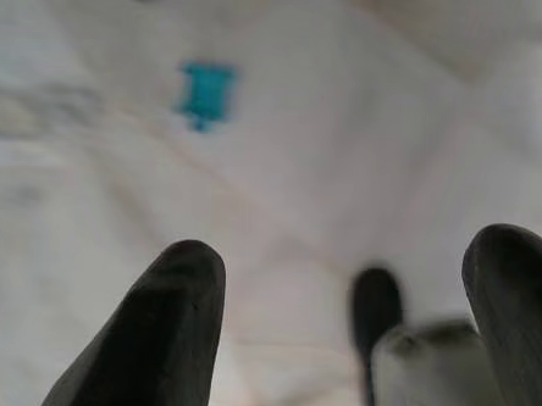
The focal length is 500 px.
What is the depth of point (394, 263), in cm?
62.8
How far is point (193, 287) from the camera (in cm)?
7.8
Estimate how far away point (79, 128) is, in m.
0.69
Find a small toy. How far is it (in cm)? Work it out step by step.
Location: (205, 94)
Edges: (203, 132), (210, 62)
Apparent size = sqrt((210 - 203)^2 + (132 - 62)^2) = 70 px
Physical size ≈ 9.2 cm
Depth = focal length * physical size / apparent size = 500 * 9.2 / 70 = 65.7 cm
